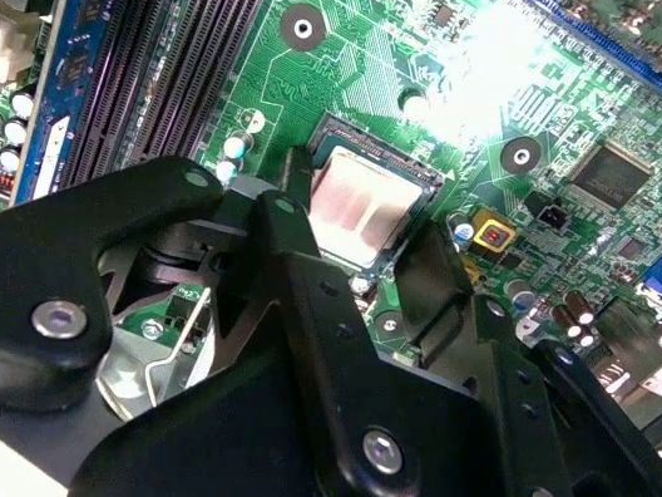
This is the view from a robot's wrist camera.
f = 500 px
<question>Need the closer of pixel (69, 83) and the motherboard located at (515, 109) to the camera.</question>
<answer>Pixel (69, 83)</answer>
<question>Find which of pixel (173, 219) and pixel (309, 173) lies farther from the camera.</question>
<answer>Pixel (309, 173)</answer>
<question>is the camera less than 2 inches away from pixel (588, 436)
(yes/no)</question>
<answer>No</answer>
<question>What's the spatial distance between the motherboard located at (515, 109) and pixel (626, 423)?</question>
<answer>3.4 inches</answer>
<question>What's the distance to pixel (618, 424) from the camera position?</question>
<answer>4.0 inches</answer>
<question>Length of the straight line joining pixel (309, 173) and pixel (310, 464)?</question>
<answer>3.4 inches</answer>
